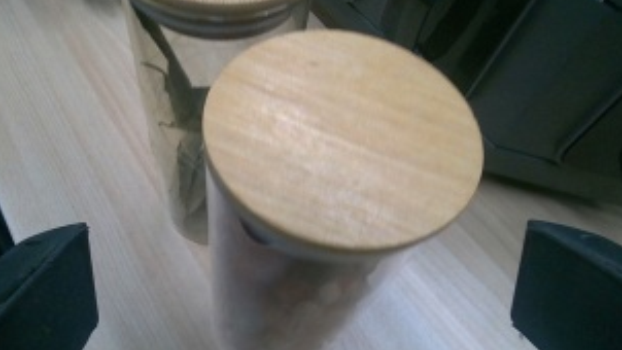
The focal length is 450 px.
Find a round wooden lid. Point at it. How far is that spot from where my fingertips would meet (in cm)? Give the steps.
Where the fingertips would meet: at (296, 231), depth ≈ 11.2 cm
Round wooden lid: at (342, 130), depth ≈ 10.5 cm
Forward = object depth − fingertip depth = 10.5 − 11.2 = -0.7 cm
Right of the fingertips ≈ 1.0 cm
Down from the fingertips ≈ -2.4 cm
Distance = √(forward² + right² + down²) = √((-0.7)² + 1.0² + (-2.4)²) = 2.7 cm
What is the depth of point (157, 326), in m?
0.232
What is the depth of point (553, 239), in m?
0.077
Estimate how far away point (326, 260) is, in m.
0.099
